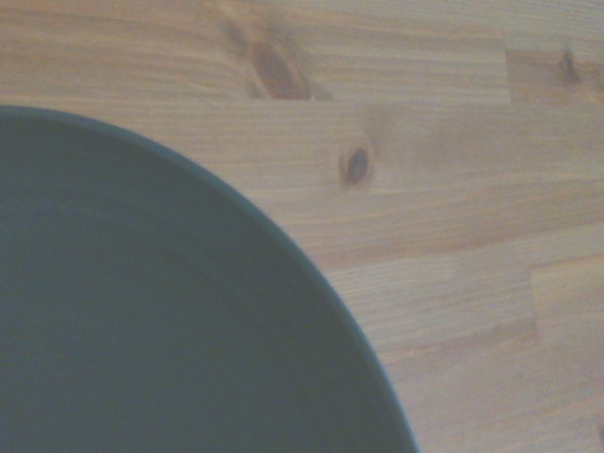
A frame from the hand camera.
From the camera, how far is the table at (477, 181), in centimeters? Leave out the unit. 44.4
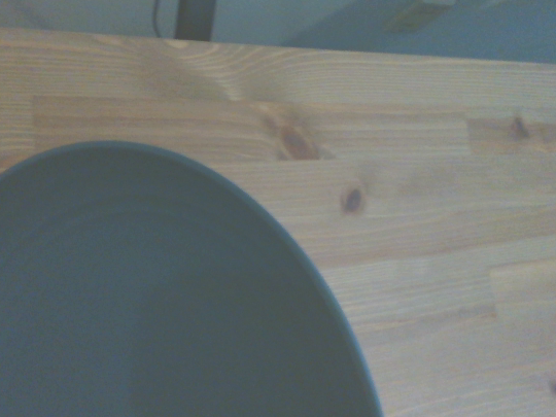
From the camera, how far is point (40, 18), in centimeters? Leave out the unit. 82.9
